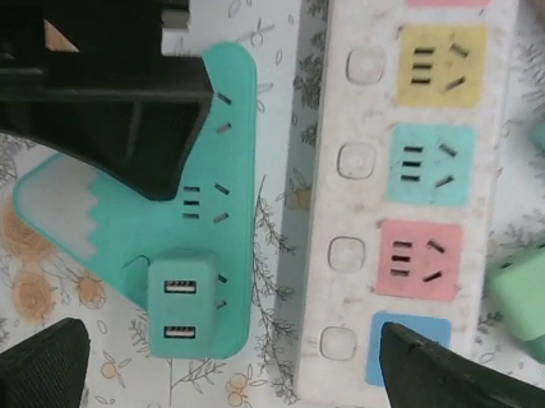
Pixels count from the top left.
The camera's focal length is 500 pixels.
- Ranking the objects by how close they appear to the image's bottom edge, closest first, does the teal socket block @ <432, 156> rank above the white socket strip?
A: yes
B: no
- A
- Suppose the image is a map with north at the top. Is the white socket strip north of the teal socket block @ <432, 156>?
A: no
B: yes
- B
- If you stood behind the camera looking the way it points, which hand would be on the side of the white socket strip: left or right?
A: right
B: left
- A
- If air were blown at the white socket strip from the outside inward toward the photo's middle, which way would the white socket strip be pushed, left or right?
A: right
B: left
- B
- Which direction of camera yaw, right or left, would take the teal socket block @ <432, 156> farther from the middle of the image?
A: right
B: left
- B
